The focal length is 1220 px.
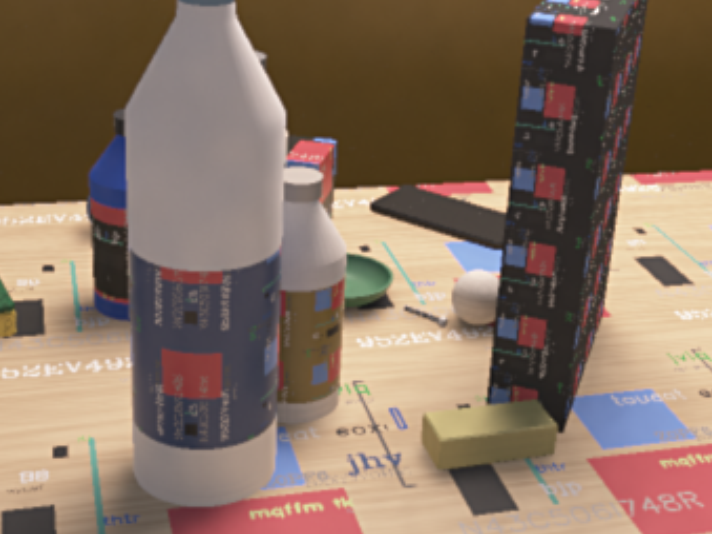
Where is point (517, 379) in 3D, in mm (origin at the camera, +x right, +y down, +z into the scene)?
(109, 75, 821)

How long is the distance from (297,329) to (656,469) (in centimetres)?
25.0

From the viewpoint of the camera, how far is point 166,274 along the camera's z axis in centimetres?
67.5

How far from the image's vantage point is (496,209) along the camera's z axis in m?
1.18

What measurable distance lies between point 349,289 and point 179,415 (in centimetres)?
31.3

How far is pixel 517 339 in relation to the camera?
0.81 meters

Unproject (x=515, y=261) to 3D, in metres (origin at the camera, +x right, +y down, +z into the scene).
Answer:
(0.103, -0.003, 0.787)

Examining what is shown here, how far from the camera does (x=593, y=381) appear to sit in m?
0.89

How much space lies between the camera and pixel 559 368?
80.7 cm

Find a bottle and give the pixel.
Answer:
(204, 255)

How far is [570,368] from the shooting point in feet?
2.64

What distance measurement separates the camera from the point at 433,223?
3.685 feet

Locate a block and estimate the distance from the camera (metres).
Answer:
(488, 434), 0.780 metres

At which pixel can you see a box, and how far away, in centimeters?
[566, 183], 75.5 centimeters

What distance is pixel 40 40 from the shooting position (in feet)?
4.49
